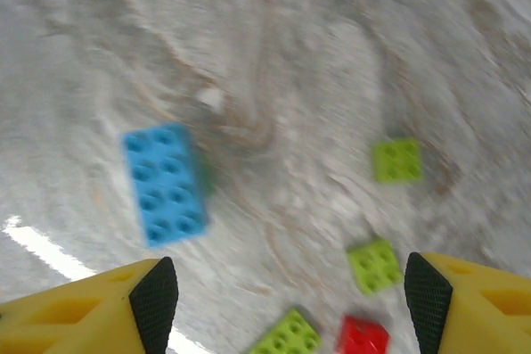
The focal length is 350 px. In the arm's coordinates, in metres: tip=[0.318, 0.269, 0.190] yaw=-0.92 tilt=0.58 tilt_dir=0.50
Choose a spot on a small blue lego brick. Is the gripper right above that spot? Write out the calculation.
Small blue lego brick: at (163, 162)
Going straight down, the gripper lands at: (266, 216)
Gap right in the picture ~ -0.058 m
Gap up in the picture ~ 0.036 m
Picture right, in the arm's axes = (cos(yaw), sin(yaw)) = (cos(-0.92), sin(-0.92)) = (0.606, -0.796)
Picture up, in the arm's axes = (-sin(yaw), cos(yaw)) = (0.796, 0.606)
Move = gap right * picture right + gap up * picture up = -0.058 * (0.606, -0.796) + 0.036 * (0.796, 0.606) = (-0.006, 0.068) m
New position = tip + move = (0.318, 0.269) + (-0.006, 0.068) = (0.312, 0.337) m
Length of the move = sqrt((-0.006)**2 + 0.068**2) = 0.068 m
Lined up (within 0.02 m)? 0.068 >= 0.02, so no
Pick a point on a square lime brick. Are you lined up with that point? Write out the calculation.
Square lime brick: at (372, 260)
Going straight down, the gripper lands at: (266, 216)
Gap right in the picture ~ 0.076 m
Gap up in the picture ~ -0.033 m
Picture right, in the arm's axes = (cos(yaw), sin(yaw)) = (cos(-0.92), sin(-0.92)) = (0.606, -0.796)
Picture up, in the arm's axes = (-sin(yaw), cos(yaw)) = (0.796, 0.606)
Move = gap right * picture right + gap up * picture up = 0.076 * (0.606, -0.796) + (-0.033) * (0.796, 0.606) = (0.020, -0.080) m
New position = tip + move = (0.318, 0.269) + (0.020, -0.080) = (0.338, 0.189) m
Length of the move = sqrt(0.020**2 + (-0.080)**2) = 0.082 m
Lined up (within 0.02 m)? 0.082 >= 0.02, so no
